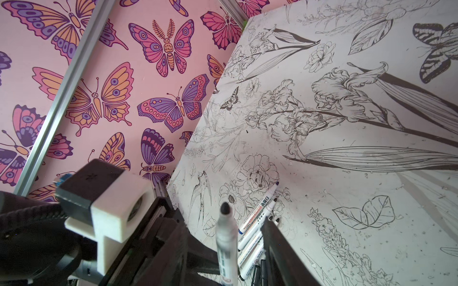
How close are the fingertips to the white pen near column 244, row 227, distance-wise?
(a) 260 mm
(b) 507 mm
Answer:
a
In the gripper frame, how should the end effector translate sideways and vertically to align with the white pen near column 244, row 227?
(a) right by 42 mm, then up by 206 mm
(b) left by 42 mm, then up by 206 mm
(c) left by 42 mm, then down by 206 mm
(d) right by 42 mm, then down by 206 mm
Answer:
d
